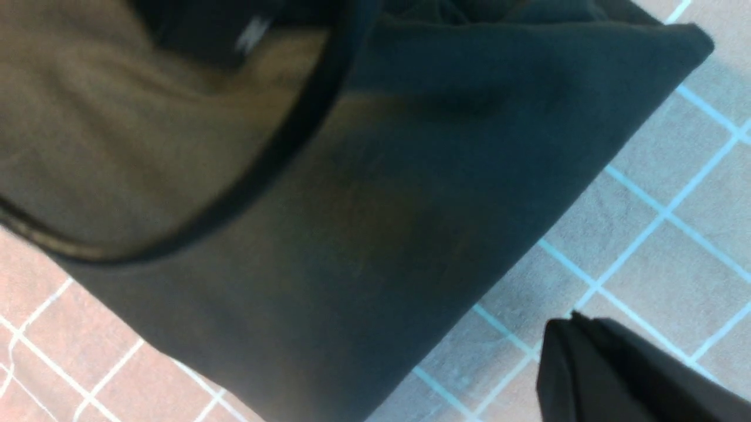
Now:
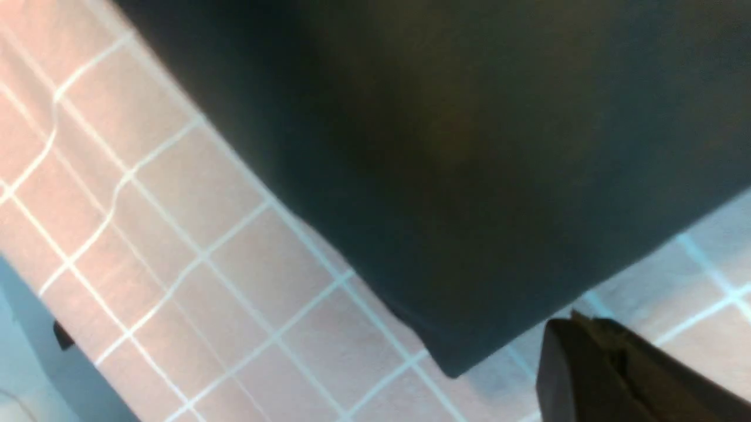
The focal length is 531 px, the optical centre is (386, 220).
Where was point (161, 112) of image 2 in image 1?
[40, 274]
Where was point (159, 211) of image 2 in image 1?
[48, 362]
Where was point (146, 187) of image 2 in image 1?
[33, 343]
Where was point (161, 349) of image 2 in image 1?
out of view
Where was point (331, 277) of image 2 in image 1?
[206, 397]
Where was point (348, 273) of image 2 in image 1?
[222, 390]
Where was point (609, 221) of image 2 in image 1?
[415, 310]
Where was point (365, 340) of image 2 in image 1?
out of view
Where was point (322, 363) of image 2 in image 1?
out of view
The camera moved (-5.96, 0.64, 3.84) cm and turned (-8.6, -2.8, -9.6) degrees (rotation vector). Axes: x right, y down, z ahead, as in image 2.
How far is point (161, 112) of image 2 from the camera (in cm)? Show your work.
Same point in image 1: (40, 274)
Lens distortion: small
Corrected for the turn = (40, 274) rotated by (8.6, 2.8, 9.6) degrees = (77, 139)
Disparity in x = 77 - 161 = -84 px
Pixels from centre = 77 - 386 = -309 px
Depth = (focal length * move right - pixels from centre * move ahead) / disparity = (531 * (-5.96) - (-309) * 3.84) / (-84) = (-3164.76 - (-1186.56)) / (-84) = -1978.2 / (-84) = 23.6 cm
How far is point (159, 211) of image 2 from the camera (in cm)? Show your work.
Same point in image 1: (48, 362)
Lens distortion: small
Corrected for the turn = (48, 362) rotated by (8.6, 2.8, 9.6) degrees = (78, 224)
Disparity in x = 78 - 159 = -81 px
Pixels from centre = 78 - 386 = -308 px
Depth = (focal length * move right - pixels from centre * move ahead) / disparity = (531 * (-5.96) - (-308) * 3.84) / (-81) = (-3164.76 - (-1182.72)) / (-81) = -1982.04 / (-81) = 24.5 cm
